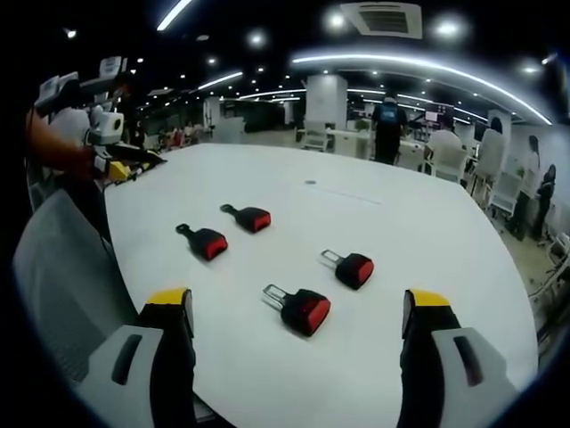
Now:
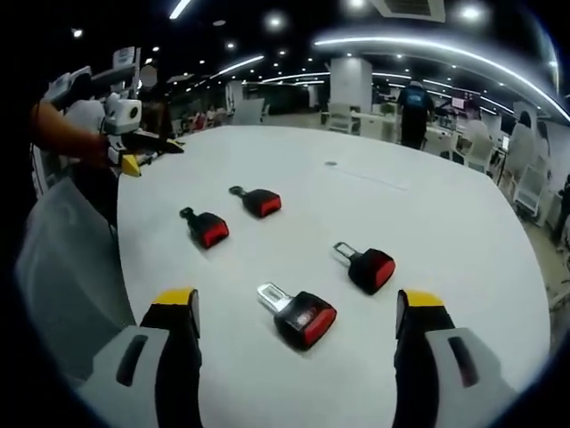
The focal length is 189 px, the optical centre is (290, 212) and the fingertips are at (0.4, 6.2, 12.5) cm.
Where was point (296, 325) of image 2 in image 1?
[300, 315]
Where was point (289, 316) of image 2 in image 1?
[293, 310]
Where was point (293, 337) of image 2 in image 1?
[298, 325]
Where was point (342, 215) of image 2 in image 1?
[324, 228]
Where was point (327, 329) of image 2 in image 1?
[324, 318]
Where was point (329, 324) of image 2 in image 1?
[326, 313]
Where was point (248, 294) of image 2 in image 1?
[253, 296]
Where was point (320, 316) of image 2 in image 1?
[318, 307]
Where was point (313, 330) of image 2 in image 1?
[314, 318]
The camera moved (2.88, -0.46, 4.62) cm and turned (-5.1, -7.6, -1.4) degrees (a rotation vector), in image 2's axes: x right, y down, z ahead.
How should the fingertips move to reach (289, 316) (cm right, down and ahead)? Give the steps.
Match in image 1: (293, 310)
Lens distortion: significant, but it mostly cancels in the depth
Without the rotation = (293, 310) rotated by (5.1, 7.6, 1.4) degrees = (316, 291)
Shift in x = 316 − 289 = 27 px
Pixels from centre = 316 − 290 = 26 px
Depth = (focal length × move right − pixels from centre × move ahead) / shift = (189 × 2.88 − 26 × 4.62) / 27 = (544.32 − 120.12) / 27 = 424.2 / 27 = 15.7 cm
Right of the camera ≈ -0.1 cm
Down from the camera ≈ 9.7 cm
Offset = (right, down, depth) − fingertips = (-0.1, 9.7, 15.7) − (0.4, 6.2, 12.5) = (-0.5, 3.5, 3.2) cm
Would the fingertips close on that exact spot? no
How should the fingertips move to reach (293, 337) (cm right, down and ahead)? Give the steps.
Match in image 1: (298, 325)
Lens distortion: too large to triangulate
Depth by eye ≈ 14.8 cm
Right of the camera ≈ 0.2 cm
Down from the camera ≈ 11.6 cm
Offset = (right, down, depth) − fingertips = (0.2, 11.6, 14.8) − (0.4, 6.2, 12.5) = (-0.2, 5.4, 2.3) cm
Would the fingertips close on that exact spot? no
